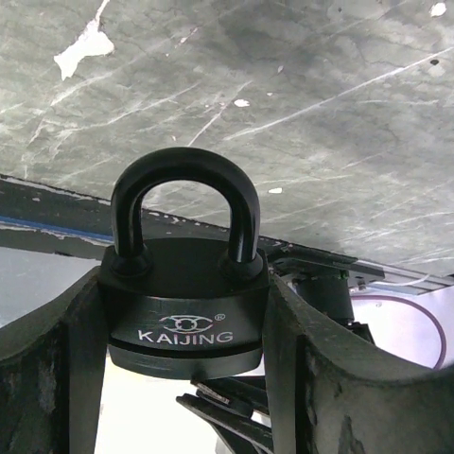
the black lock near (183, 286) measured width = 0.052 m.
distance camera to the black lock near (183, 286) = 0.122 m.
